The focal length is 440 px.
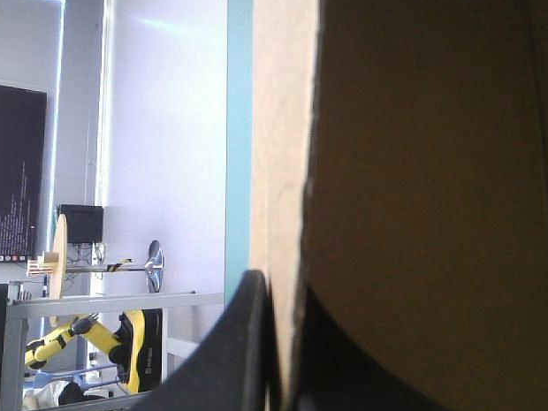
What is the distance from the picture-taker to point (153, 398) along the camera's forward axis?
65mm

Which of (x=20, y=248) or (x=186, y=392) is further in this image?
(x=20, y=248)

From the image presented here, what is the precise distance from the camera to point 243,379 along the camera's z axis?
7.0cm

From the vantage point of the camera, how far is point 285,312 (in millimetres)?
81

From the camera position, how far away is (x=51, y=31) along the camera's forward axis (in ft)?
12.87

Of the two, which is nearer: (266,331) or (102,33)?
(266,331)

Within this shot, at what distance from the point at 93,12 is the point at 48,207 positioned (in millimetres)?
1921

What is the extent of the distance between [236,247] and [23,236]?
3.73 m

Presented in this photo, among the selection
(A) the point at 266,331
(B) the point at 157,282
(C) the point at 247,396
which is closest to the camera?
(C) the point at 247,396

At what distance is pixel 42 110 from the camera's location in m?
3.82

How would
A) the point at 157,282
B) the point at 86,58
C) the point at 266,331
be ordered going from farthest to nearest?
the point at 86,58
the point at 157,282
the point at 266,331

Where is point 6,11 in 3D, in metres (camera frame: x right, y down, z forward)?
(-2.316, -1.689, 3.725)

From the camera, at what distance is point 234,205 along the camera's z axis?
550mm

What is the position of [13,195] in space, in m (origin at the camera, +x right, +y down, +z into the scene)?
(-2.164, -0.083, 3.644)

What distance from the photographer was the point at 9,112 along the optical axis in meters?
3.67

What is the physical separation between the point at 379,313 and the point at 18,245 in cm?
409.1

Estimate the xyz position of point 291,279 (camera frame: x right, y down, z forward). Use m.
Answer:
(0.003, 0.013, 0.077)

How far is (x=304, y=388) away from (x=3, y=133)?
4.27 metres

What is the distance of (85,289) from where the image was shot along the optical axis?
11.484 feet

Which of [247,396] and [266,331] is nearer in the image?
[247,396]

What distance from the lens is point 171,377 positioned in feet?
0.23

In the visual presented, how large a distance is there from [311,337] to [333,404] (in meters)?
0.02

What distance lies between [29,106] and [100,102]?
0.60m
